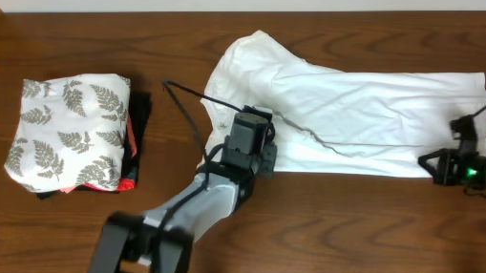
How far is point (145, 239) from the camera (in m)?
0.487
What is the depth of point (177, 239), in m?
0.457
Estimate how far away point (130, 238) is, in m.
0.492
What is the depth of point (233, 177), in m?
0.652
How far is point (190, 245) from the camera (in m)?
0.471
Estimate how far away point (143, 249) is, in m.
0.492
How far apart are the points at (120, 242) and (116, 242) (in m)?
0.004
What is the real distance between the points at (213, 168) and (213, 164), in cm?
1.6
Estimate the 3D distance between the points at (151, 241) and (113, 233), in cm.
4.3
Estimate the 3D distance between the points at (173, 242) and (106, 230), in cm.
7.4
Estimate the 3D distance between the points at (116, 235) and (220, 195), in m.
0.165
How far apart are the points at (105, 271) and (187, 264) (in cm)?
8.3
